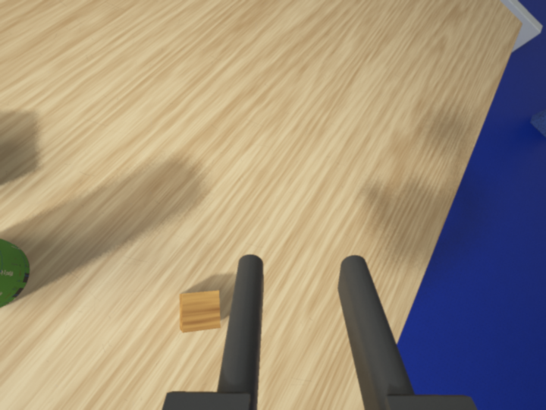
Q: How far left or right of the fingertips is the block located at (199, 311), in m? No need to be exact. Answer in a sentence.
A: The sideways correction needed to align the end effector with the block located at (199, 311) is 0.07 m left.
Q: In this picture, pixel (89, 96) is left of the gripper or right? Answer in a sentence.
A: For alignment with pixel (89, 96), the direction of travel is left.
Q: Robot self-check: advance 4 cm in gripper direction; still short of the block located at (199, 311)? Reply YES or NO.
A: YES
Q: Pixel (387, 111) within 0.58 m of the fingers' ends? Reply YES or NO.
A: YES
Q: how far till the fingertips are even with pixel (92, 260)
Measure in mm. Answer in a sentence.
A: The along-axis distance from the fingertips to pixel (92, 260) works out to 102 mm.
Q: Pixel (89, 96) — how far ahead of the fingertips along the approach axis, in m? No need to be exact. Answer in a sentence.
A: Along where the gripper points, the separation between its tips and pixel (89, 96) is 0.20 m.
